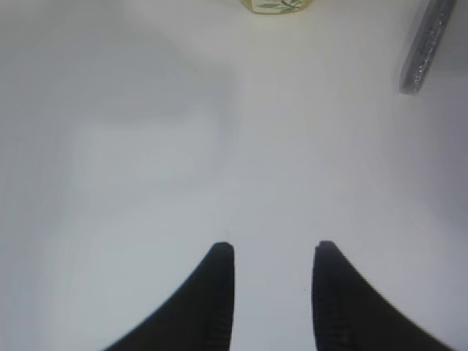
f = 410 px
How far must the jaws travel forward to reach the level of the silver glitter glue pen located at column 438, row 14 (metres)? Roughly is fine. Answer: 0.25
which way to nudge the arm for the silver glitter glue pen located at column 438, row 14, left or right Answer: right
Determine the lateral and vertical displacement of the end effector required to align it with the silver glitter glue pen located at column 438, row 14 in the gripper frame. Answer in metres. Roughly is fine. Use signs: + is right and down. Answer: (0.13, -0.07)
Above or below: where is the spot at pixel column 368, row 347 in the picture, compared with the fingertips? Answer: below
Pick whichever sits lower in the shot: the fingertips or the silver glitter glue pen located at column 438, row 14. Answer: the fingertips
